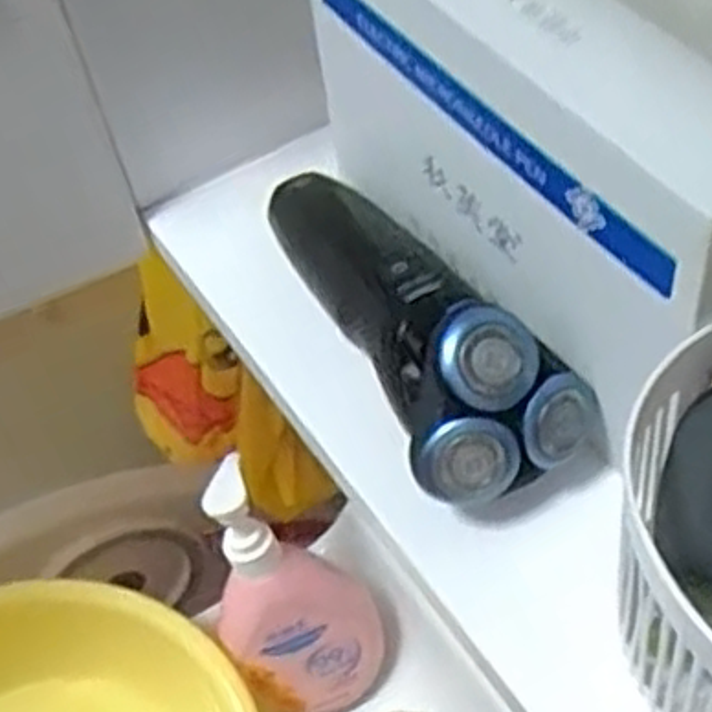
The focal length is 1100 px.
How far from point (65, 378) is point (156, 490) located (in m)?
0.156

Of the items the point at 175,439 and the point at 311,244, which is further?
the point at 175,439

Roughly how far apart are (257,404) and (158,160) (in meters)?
0.330

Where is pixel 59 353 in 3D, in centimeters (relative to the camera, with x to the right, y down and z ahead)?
(-22.2, -0.1, 85.4)

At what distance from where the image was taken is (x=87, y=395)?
0.862m

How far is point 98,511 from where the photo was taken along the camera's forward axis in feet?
2.440

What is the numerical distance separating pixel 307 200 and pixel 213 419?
369 mm

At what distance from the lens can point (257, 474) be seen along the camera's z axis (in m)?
0.774

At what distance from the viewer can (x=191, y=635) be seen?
0.592 meters

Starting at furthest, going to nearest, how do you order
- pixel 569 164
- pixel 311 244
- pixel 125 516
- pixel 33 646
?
pixel 125 516
pixel 33 646
pixel 311 244
pixel 569 164

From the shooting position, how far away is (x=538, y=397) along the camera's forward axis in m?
0.312

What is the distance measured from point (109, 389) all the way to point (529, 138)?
2.031 ft

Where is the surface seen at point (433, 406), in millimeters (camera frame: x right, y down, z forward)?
(22, 14, 312)

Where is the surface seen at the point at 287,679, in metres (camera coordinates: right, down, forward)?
(-0.040, 0.187, 0.628)

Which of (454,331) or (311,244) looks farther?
(311,244)

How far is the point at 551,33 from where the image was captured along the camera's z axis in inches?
11.54

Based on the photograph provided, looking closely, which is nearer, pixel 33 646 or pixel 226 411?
pixel 33 646

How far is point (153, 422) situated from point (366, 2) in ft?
1.654

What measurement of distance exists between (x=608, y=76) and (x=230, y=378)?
469 mm

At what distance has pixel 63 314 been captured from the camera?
0.849 metres

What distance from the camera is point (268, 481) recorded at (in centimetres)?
77.7

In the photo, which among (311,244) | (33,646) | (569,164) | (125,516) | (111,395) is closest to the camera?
(569,164)

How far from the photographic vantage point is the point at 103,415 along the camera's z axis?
2.841 ft
